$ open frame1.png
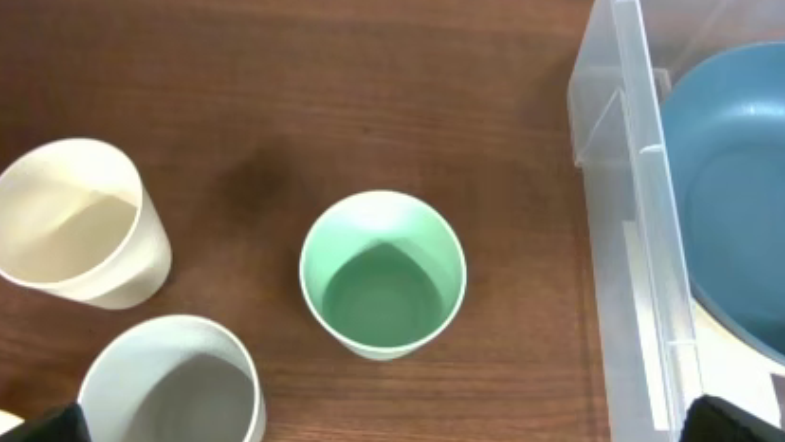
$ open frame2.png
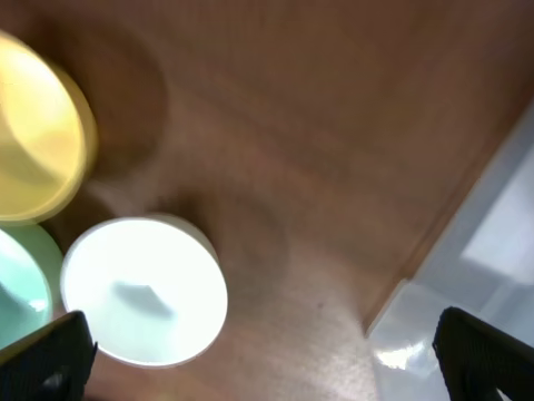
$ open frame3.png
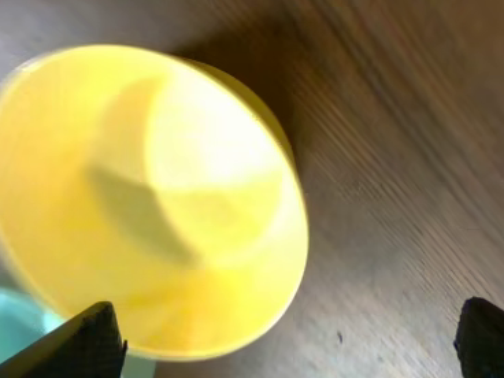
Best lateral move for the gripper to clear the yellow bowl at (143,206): right.
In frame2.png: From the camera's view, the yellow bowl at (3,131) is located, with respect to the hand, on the left.
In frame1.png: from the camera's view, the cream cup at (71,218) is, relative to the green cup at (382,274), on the left.
